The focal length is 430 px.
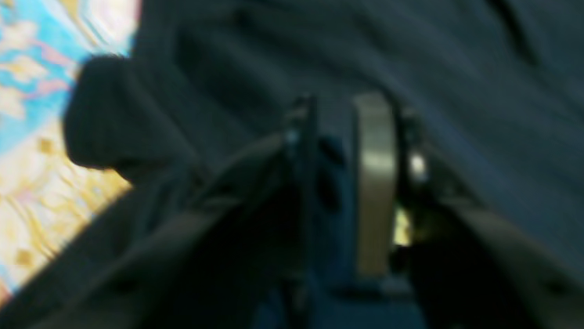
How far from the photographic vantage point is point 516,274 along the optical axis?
5.9cm

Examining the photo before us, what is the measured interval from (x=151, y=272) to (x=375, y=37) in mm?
197

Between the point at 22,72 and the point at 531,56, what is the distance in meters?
0.277

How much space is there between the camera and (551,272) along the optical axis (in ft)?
0.197

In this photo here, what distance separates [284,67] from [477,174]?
0.120 metres

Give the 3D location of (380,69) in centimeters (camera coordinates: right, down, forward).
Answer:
(5.0, -5.3, 22.9)

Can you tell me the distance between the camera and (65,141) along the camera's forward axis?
231 millimetres

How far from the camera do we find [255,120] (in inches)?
8.95

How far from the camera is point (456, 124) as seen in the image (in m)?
0.226

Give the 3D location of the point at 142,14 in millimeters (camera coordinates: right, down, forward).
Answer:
(-78, -81, 238)

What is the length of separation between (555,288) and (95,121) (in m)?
0.224

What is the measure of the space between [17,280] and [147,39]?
134mm

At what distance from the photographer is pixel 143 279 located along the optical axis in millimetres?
67

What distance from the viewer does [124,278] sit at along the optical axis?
2.65 inches

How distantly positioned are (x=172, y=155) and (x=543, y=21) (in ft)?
0.723

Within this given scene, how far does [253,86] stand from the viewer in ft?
0.751

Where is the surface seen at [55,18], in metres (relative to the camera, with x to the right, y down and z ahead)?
(-0.123, -0.077, 0.240)

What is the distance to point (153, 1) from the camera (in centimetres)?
23.9
